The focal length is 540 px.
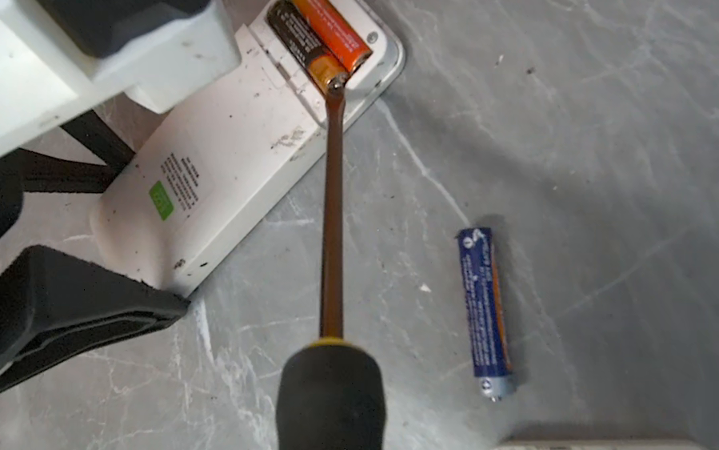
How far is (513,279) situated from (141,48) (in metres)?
0.114

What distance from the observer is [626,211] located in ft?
0.489

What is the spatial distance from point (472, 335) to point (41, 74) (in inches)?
4.85

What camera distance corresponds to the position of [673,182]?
14.5 centimetres

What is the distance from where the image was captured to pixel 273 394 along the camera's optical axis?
19.0cm

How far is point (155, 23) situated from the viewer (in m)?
0.110

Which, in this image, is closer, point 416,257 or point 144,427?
point 416,257

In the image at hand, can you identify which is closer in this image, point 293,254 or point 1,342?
point 1,342

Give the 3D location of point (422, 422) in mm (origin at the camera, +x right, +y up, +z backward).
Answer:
(18, -54, -167)

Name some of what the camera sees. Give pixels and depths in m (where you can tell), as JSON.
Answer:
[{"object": "screwdriver", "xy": [333, 214]}, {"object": "bench", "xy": [651, 48], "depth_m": 0.150}, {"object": "black-and-gold battery", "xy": [303, 44], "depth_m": 0.185}, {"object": "remote control", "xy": [227, 164], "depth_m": 0.191}, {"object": "blue battery", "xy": [485, 302], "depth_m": 0.155}]

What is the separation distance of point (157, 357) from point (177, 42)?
0.138 m

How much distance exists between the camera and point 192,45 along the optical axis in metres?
0.117

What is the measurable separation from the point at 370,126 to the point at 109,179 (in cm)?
11.4

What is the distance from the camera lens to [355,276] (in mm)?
180

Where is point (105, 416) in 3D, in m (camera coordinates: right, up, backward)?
(-0.107, -0.074, -0.224)

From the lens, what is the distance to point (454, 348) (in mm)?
165

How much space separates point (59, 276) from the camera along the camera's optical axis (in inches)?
5.57
